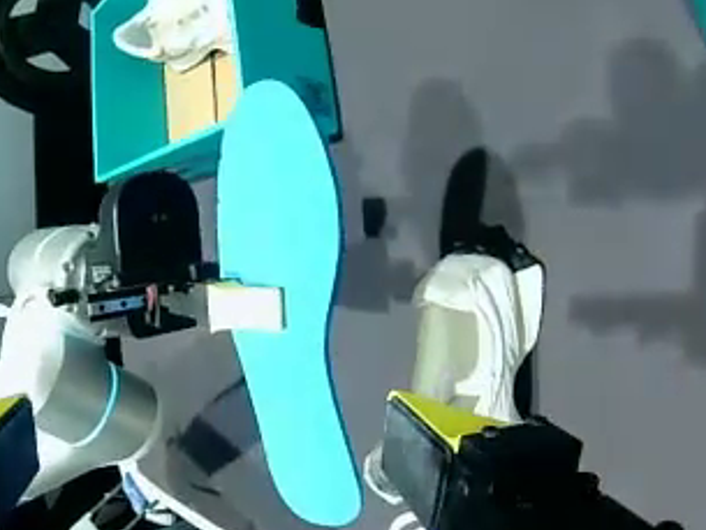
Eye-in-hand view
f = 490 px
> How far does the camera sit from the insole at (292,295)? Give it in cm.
about 24.8cm
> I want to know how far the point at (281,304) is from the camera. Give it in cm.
about 25.0cm
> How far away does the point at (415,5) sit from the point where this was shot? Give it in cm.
about 45.2cm
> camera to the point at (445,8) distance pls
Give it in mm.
about 433mm
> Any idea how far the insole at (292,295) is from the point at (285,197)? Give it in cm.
about 4.9cm
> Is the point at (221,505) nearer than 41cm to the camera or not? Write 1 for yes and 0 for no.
0
